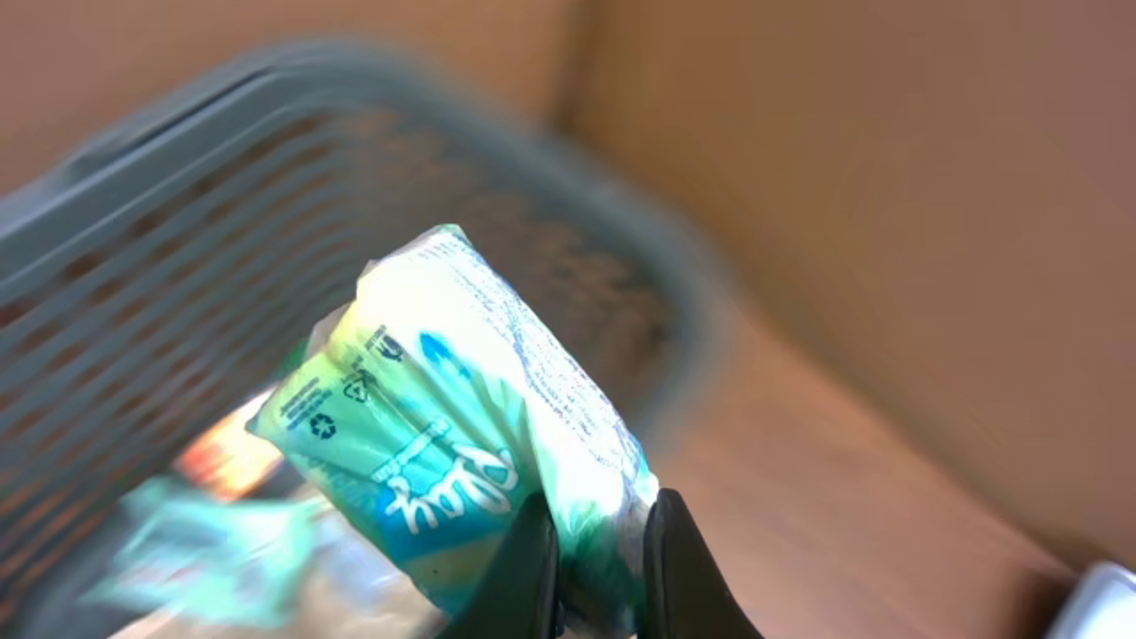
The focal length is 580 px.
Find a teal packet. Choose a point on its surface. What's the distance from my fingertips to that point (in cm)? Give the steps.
Where the fingertips would meet: at (564, 525), depth ≈ 9.5 cm
Teal packet: at (439, 416), depth ≈ 8.7 cm
Forward = object depth − fingertip depth = 8.7 − 9.5 = -0.8 cm
Right of the fingertips ≈ -1.9 cm
Down from the fingertips ≈ -1.9 cm
Total distance = √(forward² + right² + down²) = √((-0.8)² + (-1.9)² + (-1.9)²) = 2.8 cm
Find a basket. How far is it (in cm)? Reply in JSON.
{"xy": [190, 240], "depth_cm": 31.4}
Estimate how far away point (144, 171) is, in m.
0.27
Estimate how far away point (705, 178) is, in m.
0.65
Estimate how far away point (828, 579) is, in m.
0.51
